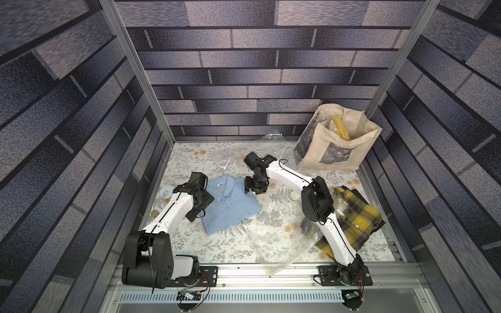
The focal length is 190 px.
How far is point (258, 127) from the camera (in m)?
1.197
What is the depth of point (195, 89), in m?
0.992
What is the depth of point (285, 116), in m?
1.133
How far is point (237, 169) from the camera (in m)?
1.053
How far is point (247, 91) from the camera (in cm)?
100.6
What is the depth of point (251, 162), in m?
0.821
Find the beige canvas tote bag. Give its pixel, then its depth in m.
(329, 136), 0.891 m
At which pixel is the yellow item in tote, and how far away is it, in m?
(335, 125), 0.991 m
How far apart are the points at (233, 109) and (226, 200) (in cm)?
51.8
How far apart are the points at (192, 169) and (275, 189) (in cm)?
48.9
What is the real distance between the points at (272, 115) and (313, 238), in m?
0.694
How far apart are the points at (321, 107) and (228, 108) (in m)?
0.516
